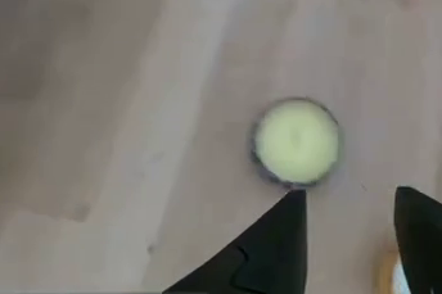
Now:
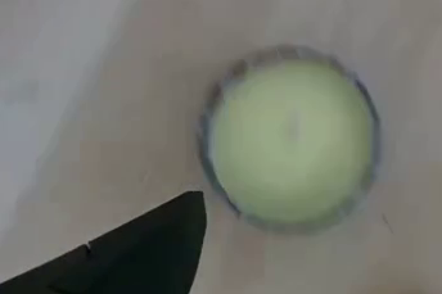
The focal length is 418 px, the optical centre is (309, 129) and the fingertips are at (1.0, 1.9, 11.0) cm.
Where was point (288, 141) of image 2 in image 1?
[296, 141]
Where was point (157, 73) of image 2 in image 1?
[222, 126]
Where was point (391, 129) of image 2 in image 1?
[349, 128]
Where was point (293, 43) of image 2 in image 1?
[288, 95]
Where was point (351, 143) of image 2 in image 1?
[326, 135]
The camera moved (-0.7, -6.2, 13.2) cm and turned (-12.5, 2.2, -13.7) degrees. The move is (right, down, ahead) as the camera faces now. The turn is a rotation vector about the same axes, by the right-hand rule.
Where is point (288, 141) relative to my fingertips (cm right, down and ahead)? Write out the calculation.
In image 1: (296, 141)
Lens distortion: small
Without the rotation = (296, 141) rotated by (12.5, -2.2, 13.7) degrees = (288, 44)
Disparity in y = 44 − 141 = -97 px
Pixels from centre = 44 − 129 = -85 px
Depth = (focal length × move down − pixels from centre × move ahead) / disparity = (418 × (-6.2) − (-85) × 13.2) / (-97) = (-2591.6 − (-1122)) / (-97) = -1469.6 / (-97) = 15.2 cm
Right of the camera = (x − centre x) × depth / focal length = (288 − 309) × 15.2 / 418 = -0.8 cm
Down from the camera = (y − centre y) × depth / focal length = (141 − 129) × 15.2 / 418 = 0.4 cm
Offset = (right, down, depth) − fingertips = (-0.8, 0.4, 15.2) − (1.0, 1.9, 11.0) = (-1.8, -1.5, 4.2) cm
Between the fingers? no
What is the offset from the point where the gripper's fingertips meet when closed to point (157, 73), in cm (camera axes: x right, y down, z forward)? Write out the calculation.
In image 1: (222, 126)
Lens distortion: small
Without the rotation = (222, 126) rotated by (12.5, -2.2, 13.7) degrees = (217, 10)
Disparity in y = 10 − 73 = -63 px
Pixels from centre = 10 − 129 = -119 px
Depth = (focal length × move down − pixels from centre × move ahead) / disparity = (418 × (-6.2) − (-119) × 13.2) / (-63) = (-2591.6 − (-1570.8)) / (-63) = -1020.8 / (-63) = 16.2 cm
Right of the camera = (x − centre x) × depth / focal length = (157 − 309) × 16.2 / 418 = -5.9 cm
Down from the camera = (y − centre y) × depth / focal length = (73 − 129) × 16.2 / 418 = -2.2 cm
Offset = (right, down, depth) − fingertips = (-5.9, -2.2, 16.2) − (1.0, 1.9, 11.0) = (-6.9, -4.1, 5.2) cm
Between the fingers? no
